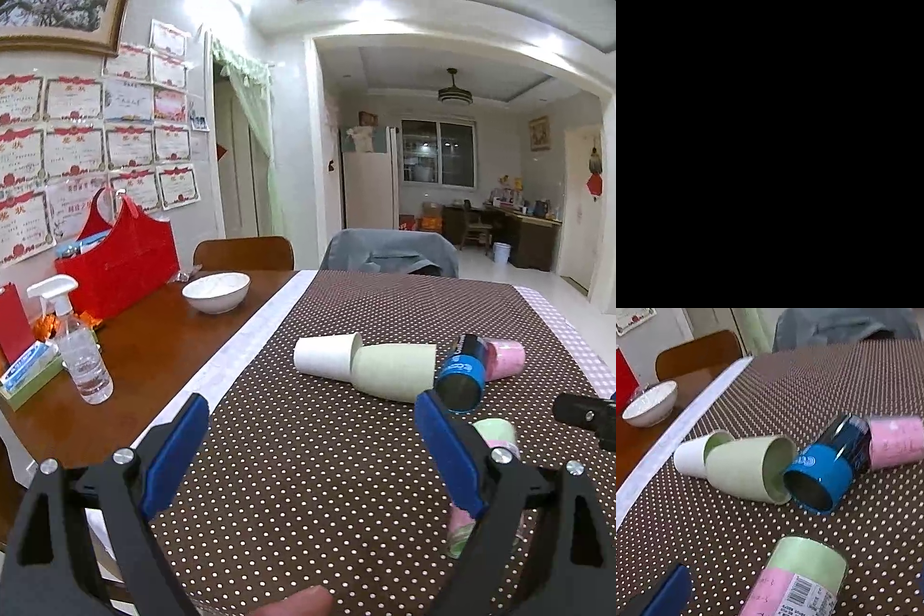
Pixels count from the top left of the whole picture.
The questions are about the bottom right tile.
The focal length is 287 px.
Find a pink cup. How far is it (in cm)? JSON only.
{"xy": [897, 442], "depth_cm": 30.0}
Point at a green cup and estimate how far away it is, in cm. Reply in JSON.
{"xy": [753, 470], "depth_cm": 29.4}
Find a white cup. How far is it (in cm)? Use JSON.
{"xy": [691, 458], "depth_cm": 37.1}
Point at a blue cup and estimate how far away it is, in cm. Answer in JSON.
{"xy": [823, 474], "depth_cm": 27.8}
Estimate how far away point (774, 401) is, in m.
0.530
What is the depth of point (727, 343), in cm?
91.6
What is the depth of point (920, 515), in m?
0.281
